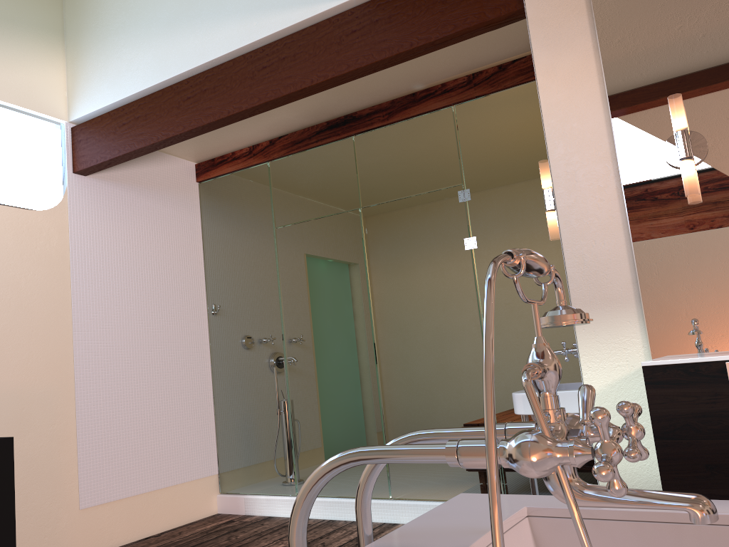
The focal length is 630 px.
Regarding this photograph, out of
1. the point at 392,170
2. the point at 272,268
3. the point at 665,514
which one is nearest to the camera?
the point at 665,514

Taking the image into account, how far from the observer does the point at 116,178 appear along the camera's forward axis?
4045 millimetres

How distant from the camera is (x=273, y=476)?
164 inches

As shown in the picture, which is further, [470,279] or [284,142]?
[284,142]

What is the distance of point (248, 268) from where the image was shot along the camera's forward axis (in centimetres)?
436

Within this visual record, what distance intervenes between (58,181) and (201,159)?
1.13m

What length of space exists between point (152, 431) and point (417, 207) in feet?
7.09

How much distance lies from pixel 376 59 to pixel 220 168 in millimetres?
2109

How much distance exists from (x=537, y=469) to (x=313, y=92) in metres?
2.66

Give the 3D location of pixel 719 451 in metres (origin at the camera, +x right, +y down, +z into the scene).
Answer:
(0.92, 0.40, 1.64)

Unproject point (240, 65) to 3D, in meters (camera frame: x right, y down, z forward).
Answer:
(-0.62, -1.17, 3.16)

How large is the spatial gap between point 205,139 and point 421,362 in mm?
2110

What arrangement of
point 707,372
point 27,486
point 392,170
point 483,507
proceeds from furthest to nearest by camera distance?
point 392,170 → point 27,486 → point 707,372 → point 483,507

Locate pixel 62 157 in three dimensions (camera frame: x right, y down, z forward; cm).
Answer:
(-180, -84, 376)

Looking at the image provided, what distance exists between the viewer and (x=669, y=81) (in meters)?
2.10

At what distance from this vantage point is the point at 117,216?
3998 millimetres

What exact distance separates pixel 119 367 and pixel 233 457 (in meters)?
1.03

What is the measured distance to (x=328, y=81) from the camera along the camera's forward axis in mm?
2891

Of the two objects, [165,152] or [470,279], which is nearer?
[470,279]

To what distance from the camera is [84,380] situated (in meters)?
3.62

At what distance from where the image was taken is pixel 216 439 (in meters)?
4.43

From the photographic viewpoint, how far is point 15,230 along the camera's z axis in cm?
341

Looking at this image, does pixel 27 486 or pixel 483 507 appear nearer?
pixel 483 507
